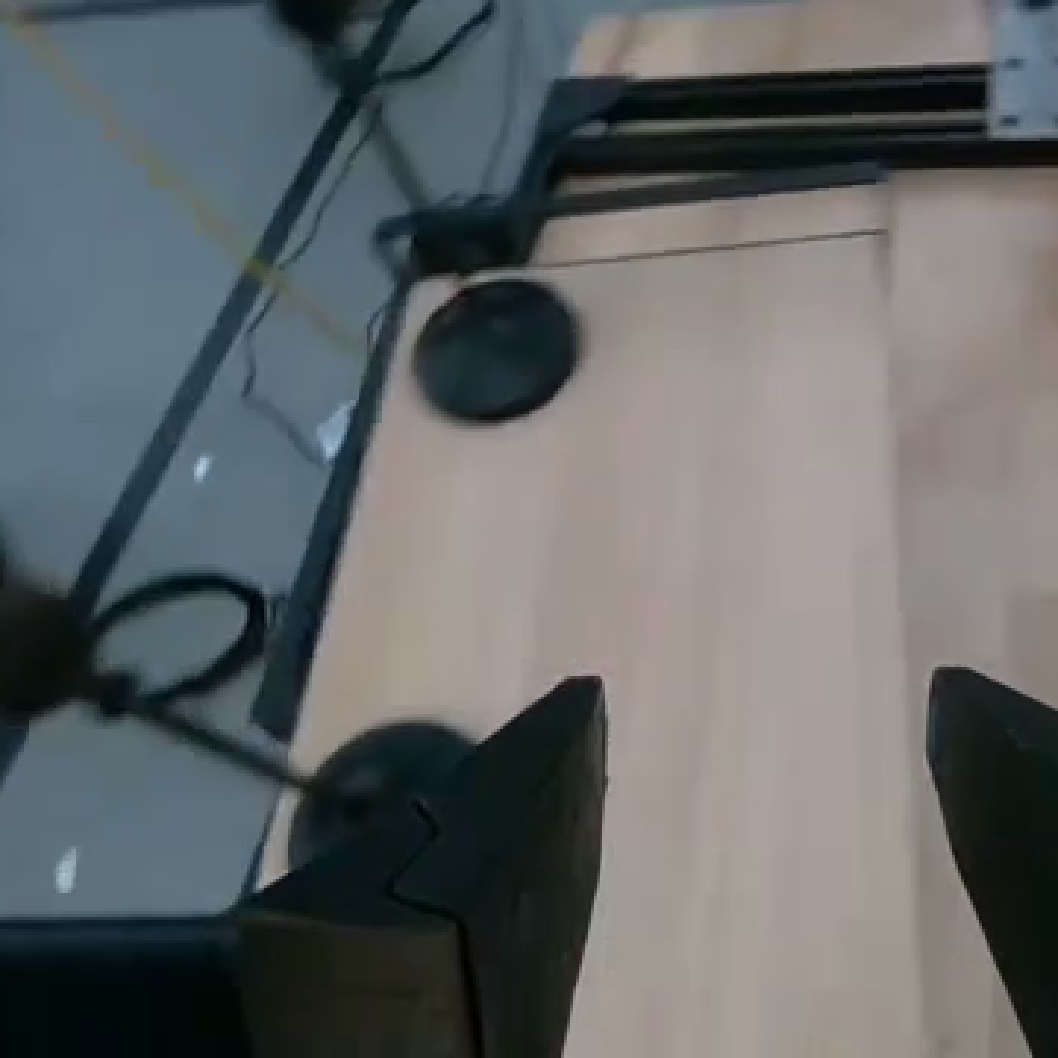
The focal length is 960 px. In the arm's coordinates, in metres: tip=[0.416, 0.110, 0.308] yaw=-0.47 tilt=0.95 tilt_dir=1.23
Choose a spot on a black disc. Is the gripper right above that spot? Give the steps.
Black disc: at (495, 348)
Spot straight below the gripper: (833, 958)
Gap right in the image ~ -0.105 m
Gap up in the image ~ 0.215 m
Image right, in the arm's axes = (cos(yaw), sin(yaw)) = (cos(-0.47), sin(-0.47)) = (0.892, -0.453)
Image up, in the arm's axes = (-sin(yaw), cos(yaw)) = (0.453, 0.892)
Move = gap right * image right + gap up * image up = -0.105 * (0.892, -0.453) + 0.215 * (0.453, 0.892) = (0.004, 0.239) m
Goal = tip + move = (0.416, 0.110) + (0.004, 0.239) = (0.420, 0.349) m
Distance to move = sqrt(0.004**2 + 0.239**2) = 0.239 m
Lined up (within 0.02 m)? 0.239 >= 0.02, so no
